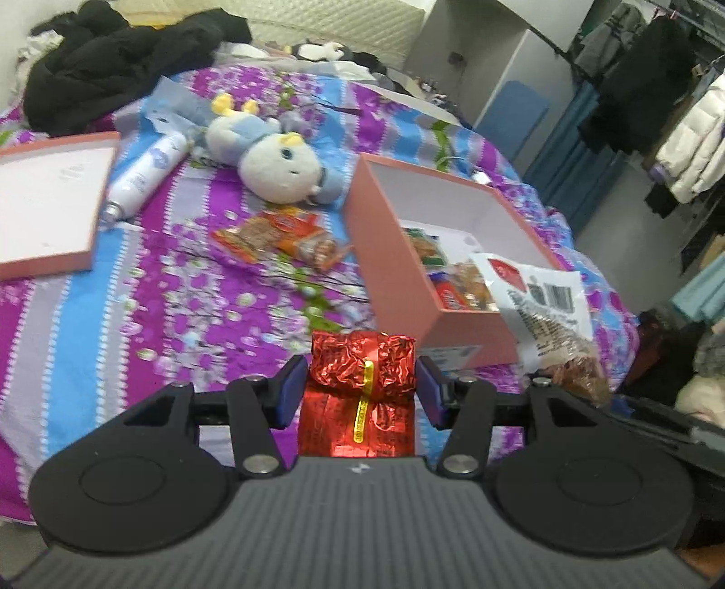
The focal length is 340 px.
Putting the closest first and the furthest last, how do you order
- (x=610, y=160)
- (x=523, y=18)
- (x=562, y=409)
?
(x=562, y=409), (x=523, y=18), (x=610, y=160)

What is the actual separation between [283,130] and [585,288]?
835mm

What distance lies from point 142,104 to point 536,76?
2.239m

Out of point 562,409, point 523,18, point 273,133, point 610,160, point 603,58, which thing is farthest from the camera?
point 610,160

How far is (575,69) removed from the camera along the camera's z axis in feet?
5.547

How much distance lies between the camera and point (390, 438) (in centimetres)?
13.8

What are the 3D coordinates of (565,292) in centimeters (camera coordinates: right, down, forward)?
(15.5, 0.6, 22.5)

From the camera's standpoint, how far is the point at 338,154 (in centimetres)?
73.0

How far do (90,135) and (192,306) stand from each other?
1.540 feet

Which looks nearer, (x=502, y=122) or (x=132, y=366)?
(x=132, y=366)

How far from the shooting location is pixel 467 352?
39.1 cm

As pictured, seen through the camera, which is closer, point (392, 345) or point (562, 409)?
point (562, 409)

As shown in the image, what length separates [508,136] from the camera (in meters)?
1.735

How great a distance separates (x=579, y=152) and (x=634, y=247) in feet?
2.649

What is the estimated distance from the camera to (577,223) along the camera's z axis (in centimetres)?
217.5

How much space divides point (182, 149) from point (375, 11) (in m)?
1.794

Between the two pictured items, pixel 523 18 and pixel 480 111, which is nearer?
pixel 523 18

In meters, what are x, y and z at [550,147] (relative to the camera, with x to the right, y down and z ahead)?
(1.478, -1.077, 2.204)

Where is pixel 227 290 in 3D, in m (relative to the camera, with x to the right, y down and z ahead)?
(-0.165, 0.007, 0.394)

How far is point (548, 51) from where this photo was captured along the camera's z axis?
5.138 feet

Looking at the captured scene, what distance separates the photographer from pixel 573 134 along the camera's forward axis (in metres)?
2.014

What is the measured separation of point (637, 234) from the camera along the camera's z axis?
1.753 metres

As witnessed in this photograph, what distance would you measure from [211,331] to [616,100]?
1.668 m
